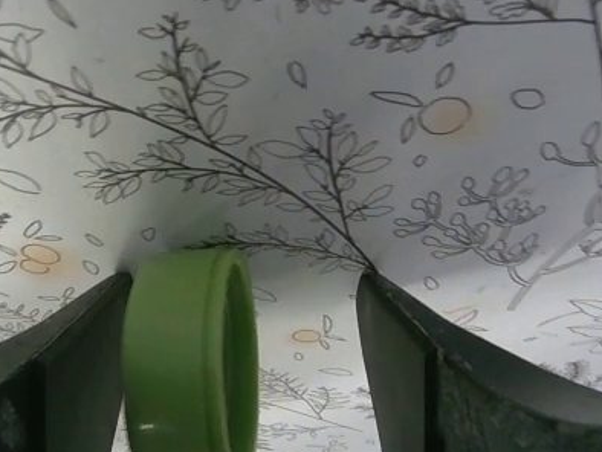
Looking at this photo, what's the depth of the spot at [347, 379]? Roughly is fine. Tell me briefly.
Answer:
Roughly 0.21 metres.
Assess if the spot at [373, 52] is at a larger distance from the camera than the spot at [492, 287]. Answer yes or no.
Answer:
no
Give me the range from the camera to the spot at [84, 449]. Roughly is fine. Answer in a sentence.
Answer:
That's 0.10 metres.
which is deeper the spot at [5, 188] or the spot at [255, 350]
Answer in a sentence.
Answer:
The spot at [255, 350] is farther.
